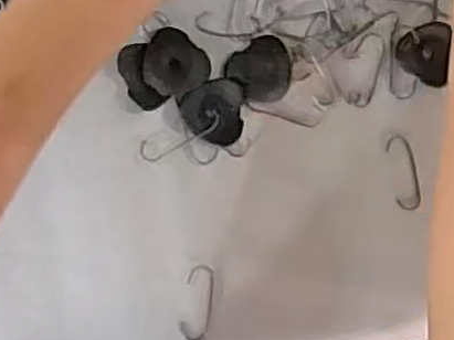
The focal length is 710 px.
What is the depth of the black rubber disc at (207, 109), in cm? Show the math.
Edge pixels: (220, 77), (220, 148)
Real size ≈ 3.9 cm
Size in the image = 148 - 77 = 71 px
Depth = focal length × real size / size in the image = 710 × 3.9 / 71 = 39.0 cm
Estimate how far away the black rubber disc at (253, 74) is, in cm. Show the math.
Edge pixels: (259, 36), (259, 105)
Real size ≈ 3.8 cm
Size in the image = 105 - 36 = 69 px
Depth = focal length × real size / size in the image = 710 × 3.8 / 69 = 39.1 cm
